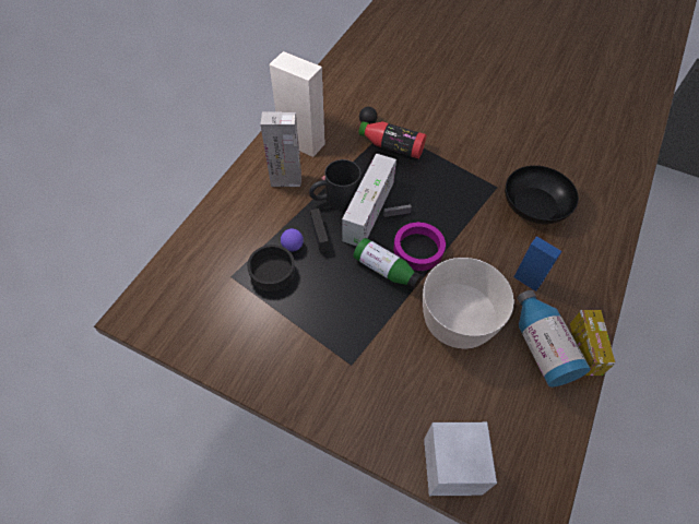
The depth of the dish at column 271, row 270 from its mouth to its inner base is 0.027 m.
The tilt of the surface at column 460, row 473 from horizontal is 0°.
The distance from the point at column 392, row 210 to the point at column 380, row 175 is 0.073 m.
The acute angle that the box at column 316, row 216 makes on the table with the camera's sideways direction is 75°.
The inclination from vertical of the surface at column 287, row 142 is 0°.
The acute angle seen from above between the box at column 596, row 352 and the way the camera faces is 0°.
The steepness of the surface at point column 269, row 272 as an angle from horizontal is 0°.
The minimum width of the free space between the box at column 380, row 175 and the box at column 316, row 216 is 0.030 m.
